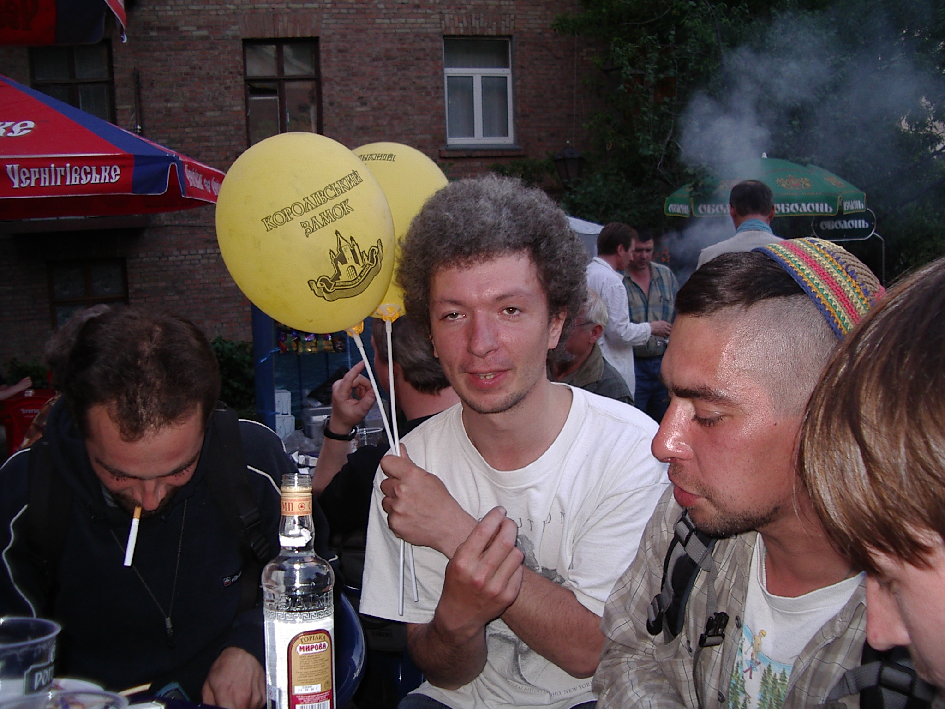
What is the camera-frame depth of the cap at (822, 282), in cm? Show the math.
Edges: (759, 246), (847, 334)
Real span across the line of sight: about 10.5 cm
Span in the image = sqrt((847 - 759)^2 + (334 - 246)^2) = 124 px
Focal length: about 1040 px
Depth = focal length * real span / span in the image = 1040 * 10.5 / 124 = 88.1 cm
